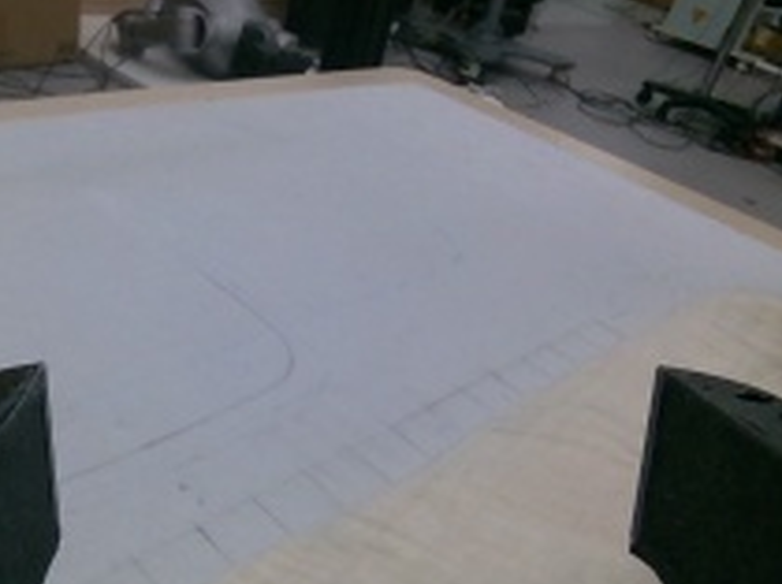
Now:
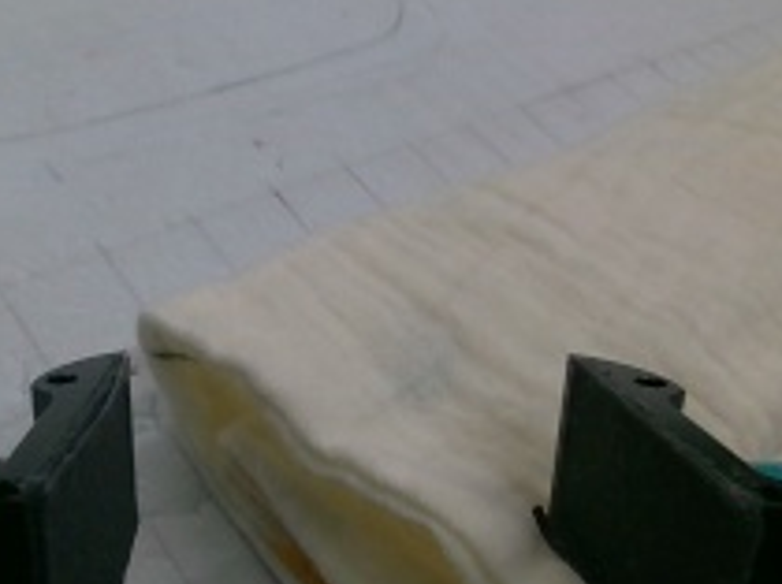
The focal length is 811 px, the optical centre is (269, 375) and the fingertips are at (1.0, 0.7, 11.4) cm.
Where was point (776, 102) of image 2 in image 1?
[574, 414]
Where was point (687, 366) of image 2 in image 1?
out of view
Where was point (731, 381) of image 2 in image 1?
out of view
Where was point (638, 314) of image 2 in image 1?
out of view
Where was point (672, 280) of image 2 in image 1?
[489, 569]
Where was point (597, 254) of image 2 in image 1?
[433, 555]
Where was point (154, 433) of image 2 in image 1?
out of view
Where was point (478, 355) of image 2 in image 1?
out of view
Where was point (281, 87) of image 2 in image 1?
[199, 436]
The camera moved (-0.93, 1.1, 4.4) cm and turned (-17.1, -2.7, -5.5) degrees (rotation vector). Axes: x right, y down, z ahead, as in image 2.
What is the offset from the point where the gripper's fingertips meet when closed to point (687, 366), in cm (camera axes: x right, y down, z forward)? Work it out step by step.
Same point in image 1: out of view, so can't triangulate
Estimated depth ≈ 11.5 cm
Right of the camera = (x − centre x) × depth / focal length = (687 − 269) × 11.5 / 811 = 5.9 cm
Down from the camera = (y − centre y) × depth / focal length = (366 − 375) × 11.5 / 811 = -0.1 cm
Offset = (right, down, depth) − fingertips = (5.9, -0.1, 11.5) − (1.0, 0.7, 11.4) = (4.9, -0.8, 0.1) cm
Would the fingertips close on that exact spot? no
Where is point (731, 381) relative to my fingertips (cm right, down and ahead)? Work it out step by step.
Same point in image 1: out of view, so can't triangulate
Estimated depth ≈ 11.8 cm
Right of the camera = (x − centre x) × depth / focal length = (731 − 269) × 11.8 / 811 = 6.7 cm
Down from the camera = (y − centre y) × depth / focal length = (381 − 375) × 11.8 / 811 = 0.1 cm
Offset = (right, down, depth) − fingertips = (6.7, 0.1, 11.8) − (1.0, 0.7, 11.4) = (5.7, -0.6, 0.4) cm
Would the fingertips close on that exact spot? no
